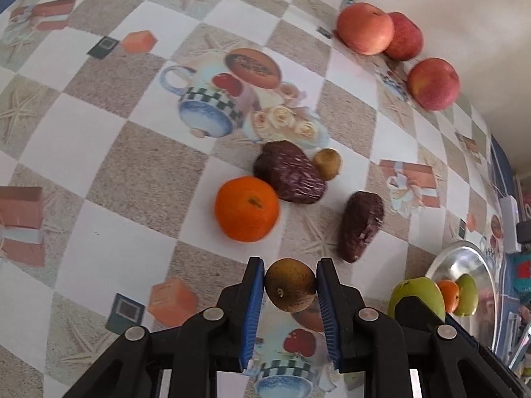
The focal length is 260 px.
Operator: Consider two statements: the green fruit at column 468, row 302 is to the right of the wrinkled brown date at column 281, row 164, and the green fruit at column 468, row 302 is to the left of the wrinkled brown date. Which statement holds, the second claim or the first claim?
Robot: the first claim
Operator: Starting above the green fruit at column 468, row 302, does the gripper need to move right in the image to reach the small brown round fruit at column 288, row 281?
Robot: no
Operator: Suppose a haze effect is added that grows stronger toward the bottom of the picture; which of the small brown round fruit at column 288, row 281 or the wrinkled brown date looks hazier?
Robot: the small brown round fruit
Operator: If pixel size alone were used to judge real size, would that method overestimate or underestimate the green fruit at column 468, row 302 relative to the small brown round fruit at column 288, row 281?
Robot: underestimate
